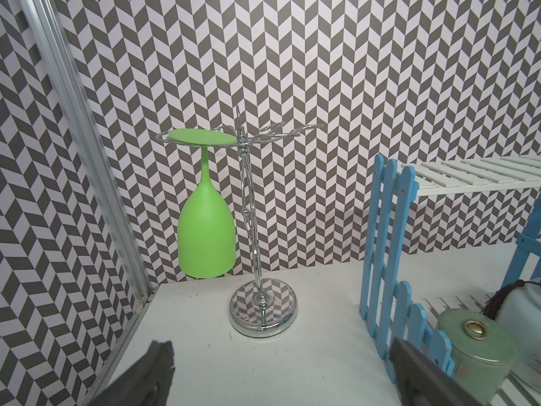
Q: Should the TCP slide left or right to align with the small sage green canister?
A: Right.
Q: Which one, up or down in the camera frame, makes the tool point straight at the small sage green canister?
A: Down.
